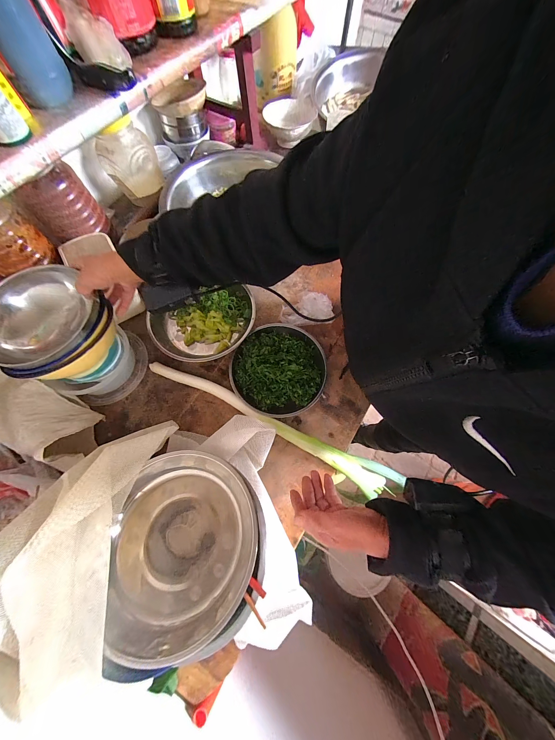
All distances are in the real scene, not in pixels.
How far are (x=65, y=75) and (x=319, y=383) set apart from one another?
2.135 feet

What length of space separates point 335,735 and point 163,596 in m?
0.699

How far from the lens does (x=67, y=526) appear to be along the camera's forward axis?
310 mm

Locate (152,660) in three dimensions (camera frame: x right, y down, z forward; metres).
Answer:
(-0.141, 0.326, 0.270)

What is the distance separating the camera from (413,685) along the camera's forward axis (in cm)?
63.3

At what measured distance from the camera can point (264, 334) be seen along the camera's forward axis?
524 mm

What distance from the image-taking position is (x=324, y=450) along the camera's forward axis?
442 mm

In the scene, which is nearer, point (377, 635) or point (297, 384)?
point (297, 384)

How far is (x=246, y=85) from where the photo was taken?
623 mm

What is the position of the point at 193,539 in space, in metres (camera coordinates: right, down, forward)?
(-0.127, 0.256, 0.362)

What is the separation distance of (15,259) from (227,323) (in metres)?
0.441

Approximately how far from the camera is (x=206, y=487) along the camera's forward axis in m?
0.393

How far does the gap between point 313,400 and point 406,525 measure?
0.807 ft

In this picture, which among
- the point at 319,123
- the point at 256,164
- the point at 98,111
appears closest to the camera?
the point at 98,111

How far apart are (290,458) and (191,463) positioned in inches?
7.14

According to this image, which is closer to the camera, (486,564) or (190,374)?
(486,564)

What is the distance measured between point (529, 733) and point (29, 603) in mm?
861

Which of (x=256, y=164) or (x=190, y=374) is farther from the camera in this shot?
(x=256, y=164)

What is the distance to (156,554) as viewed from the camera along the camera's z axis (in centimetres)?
35.2

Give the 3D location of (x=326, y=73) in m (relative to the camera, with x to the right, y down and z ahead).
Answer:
(0.166, -1.013, 0.821)

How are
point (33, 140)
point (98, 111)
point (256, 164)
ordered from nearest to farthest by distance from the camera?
point (33, 140) < point (98, 111) < point (256, 164)

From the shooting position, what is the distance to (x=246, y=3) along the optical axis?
50.3 cm

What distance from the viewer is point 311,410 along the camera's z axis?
1.642 ft
